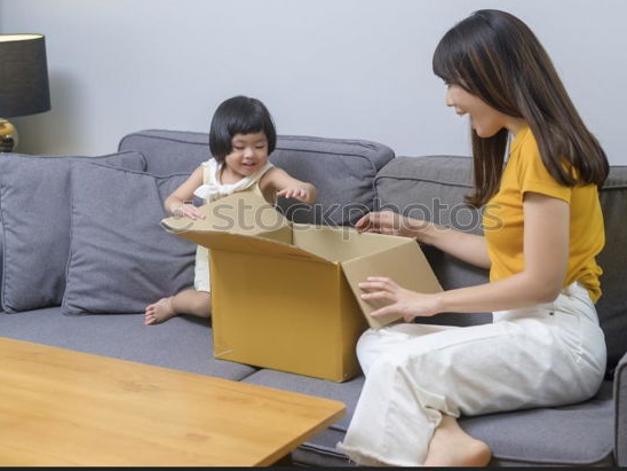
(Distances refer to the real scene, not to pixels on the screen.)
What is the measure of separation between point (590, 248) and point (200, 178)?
1133 millimetres

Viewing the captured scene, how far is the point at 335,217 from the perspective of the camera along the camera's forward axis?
263 centimetres

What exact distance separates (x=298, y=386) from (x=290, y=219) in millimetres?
592

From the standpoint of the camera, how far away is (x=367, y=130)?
2.96 meters

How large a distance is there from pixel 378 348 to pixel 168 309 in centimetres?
73

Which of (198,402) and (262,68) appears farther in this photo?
(262,68)

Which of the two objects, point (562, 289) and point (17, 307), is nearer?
point (562, 289)

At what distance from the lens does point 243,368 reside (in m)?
2.35

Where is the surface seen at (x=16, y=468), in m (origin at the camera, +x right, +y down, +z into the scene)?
(-0.49, 0.38, 1.64)

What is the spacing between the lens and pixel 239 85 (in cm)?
318

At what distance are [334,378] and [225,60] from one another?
4.44ft

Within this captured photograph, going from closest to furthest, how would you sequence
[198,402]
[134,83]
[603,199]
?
[198,402], [603,199], [134,83]

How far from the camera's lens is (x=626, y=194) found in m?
2.23

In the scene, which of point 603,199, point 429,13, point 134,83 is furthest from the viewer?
point 134,83

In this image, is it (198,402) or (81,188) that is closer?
(198,402)

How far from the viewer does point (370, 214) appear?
8.06 feet

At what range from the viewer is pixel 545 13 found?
102 inches

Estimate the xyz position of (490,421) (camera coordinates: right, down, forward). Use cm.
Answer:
(35, 37, 198)

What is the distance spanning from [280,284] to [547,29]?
1.00m

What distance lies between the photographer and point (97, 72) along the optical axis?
353 cm

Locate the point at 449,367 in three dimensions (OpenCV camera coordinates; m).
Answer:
(0.27, 0.26, 1.97)

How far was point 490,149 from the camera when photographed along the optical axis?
2253 mm

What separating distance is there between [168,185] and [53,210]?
338 millimetres
